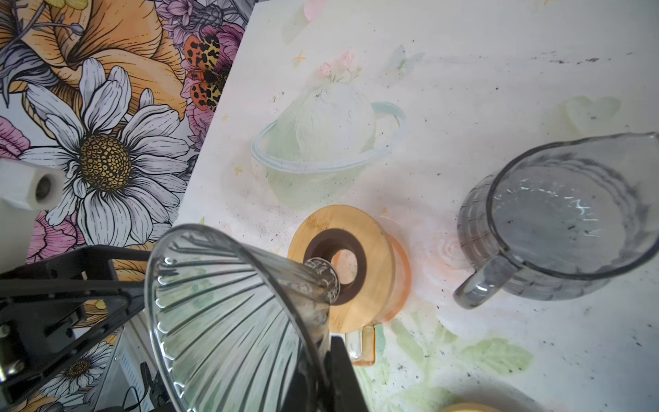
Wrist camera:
> Order point 558,256 and point 183,47 by distance to the camera: which is closest?
Looks like point 558,256.
> Estimate the camera's range to point 356,136. Roughly is fine.
Roughly 32cm from the viewpoint.
> point 149,193 further from lens than point 439,26
yes
> How far from the camera would you say point 135,302 is? Roughly is fine.
Somewhere near 16cm.
> How far back from the lens is point 60,37? Roughly is fine.
Estimated at 37cm.
> Estimate the distance that separates point 439,26 and point 356,136. Roughly is fine.
I get 16cm.
